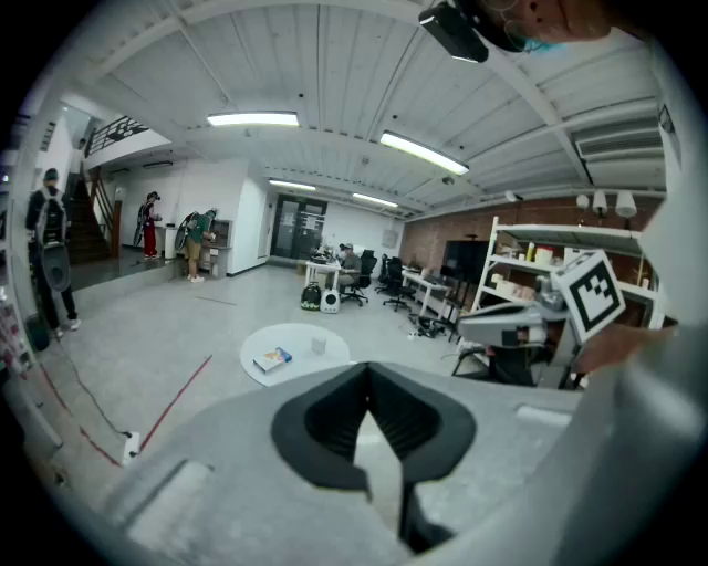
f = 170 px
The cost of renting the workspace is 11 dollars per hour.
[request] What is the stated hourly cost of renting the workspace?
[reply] The stated cost is 11 dollars per hour.
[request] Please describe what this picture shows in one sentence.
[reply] The picture is a wide-angle view past a gripper with dark fingers into a spacious indoor workspace, where several people are standing or sitting among tables, chairs and shelves.
[request] Are the camera and the point at pixel (x=272, y=359) separated by more than 0.24 m?
[reply] Yes
[request] Taking the spot at pixel (x=480, y=287) as the closer one, how much farther is the spot at pixel (x=212, y=201)? In m, please. Answer in a sentence.
[reply] How much farther the spot at pixel (x=212, y=201) is than the spot at pixel (x=480, y=287) from the camera: 0.87 m.
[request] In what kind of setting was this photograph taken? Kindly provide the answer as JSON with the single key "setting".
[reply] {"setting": "indoor open-plan workspace"}
[request] which is deeper the spot at pixel (x=342, y=297) or the round white table at pixel (x=294, y=352)
Answer in a sentence.
[reply] Measured from the camera, the farther of the spot at pixel (x=342, y=297) and the round white table at pixel (x=294, y=352) is the spot at pixel (x=342, y=297).
